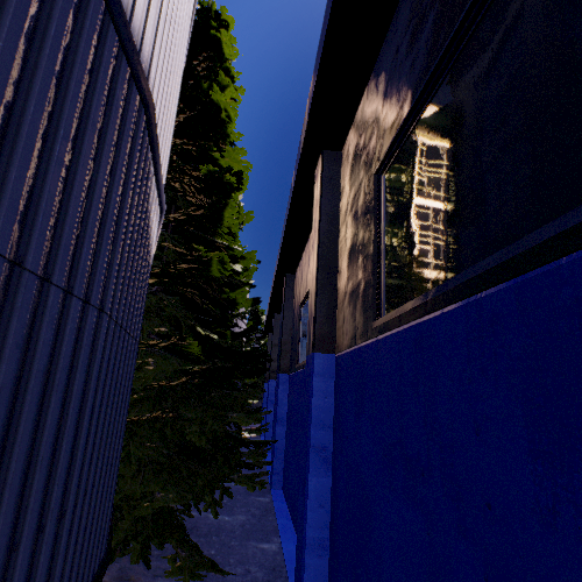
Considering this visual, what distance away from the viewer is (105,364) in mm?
2075

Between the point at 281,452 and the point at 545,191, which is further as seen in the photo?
the point at 281,452

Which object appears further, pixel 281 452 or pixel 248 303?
pixel 281 452

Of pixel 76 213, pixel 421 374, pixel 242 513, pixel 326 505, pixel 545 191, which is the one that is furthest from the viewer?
pixel 242 513

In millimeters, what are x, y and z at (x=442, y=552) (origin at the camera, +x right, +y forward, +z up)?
(1279, 3184, -2220)

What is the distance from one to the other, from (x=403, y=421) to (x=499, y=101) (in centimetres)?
324

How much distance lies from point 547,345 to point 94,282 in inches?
101

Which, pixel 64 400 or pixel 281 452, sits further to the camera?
pixel 281 452

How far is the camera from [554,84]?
2.65 meters

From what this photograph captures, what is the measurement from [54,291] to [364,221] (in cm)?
579

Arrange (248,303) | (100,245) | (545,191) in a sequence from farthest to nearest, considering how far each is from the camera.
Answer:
(248,303), (545,191), (100,245)

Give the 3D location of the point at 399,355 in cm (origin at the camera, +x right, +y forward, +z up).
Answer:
(129, 452, -78)

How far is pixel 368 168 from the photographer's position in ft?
22.1

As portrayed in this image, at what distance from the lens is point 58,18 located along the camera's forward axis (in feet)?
4.33

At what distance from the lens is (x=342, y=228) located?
8.45 m

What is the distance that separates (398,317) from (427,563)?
2500 mm

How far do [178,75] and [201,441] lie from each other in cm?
695

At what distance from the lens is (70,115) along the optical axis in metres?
1.45

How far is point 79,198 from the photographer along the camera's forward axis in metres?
1.57

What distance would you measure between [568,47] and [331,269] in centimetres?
612

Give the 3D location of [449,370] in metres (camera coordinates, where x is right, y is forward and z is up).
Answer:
(1.39, 3.36, -0.71)

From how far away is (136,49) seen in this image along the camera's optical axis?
6.45ft

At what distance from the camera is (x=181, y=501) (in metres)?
6.85
